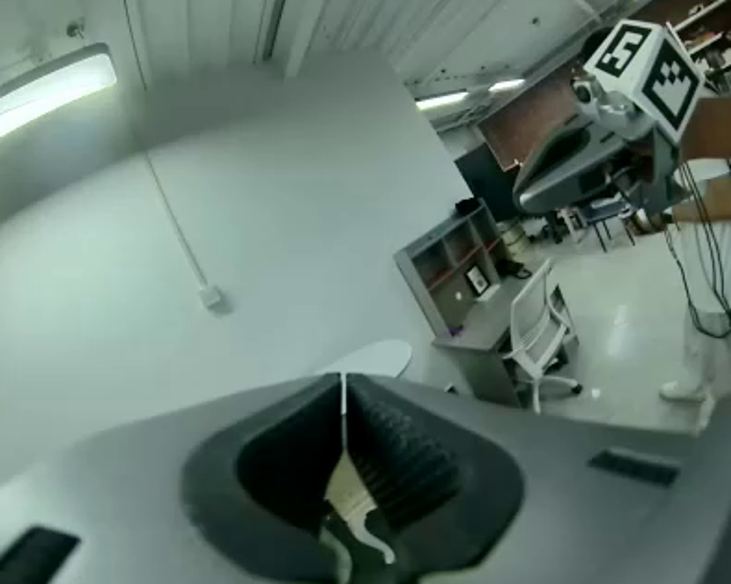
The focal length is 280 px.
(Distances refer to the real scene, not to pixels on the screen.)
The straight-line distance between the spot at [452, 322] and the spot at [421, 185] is 0.94 m.
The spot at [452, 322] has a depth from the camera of 1.79 m.
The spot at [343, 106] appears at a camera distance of 1.59 m.
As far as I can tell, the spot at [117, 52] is 0.70 m from the camera.
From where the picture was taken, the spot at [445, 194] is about 1.91 m away.
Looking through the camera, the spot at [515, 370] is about 1.48 m away.
